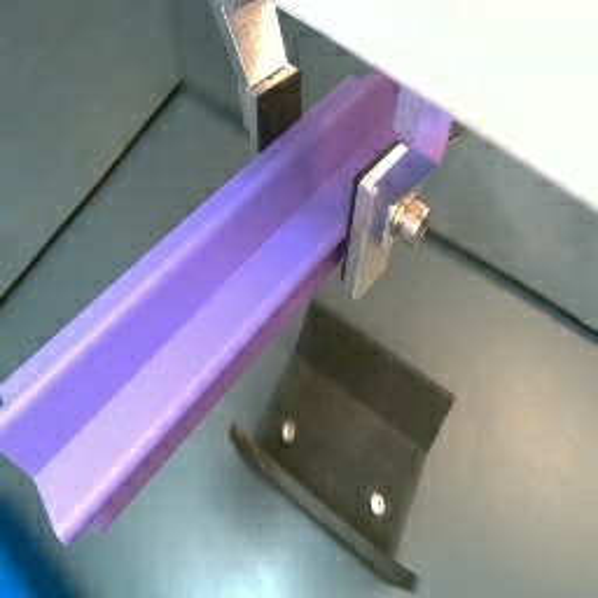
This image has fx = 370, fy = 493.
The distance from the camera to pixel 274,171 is 5.3 in.
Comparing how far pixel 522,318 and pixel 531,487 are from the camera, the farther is pixel 522,318.
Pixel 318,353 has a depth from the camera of 11.8 in.
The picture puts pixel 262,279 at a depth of 5.2 in.
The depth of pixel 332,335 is 11.4 in.
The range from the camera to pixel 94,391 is 4.3 in.
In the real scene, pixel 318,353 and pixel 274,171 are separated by 7.1 in, point to point.
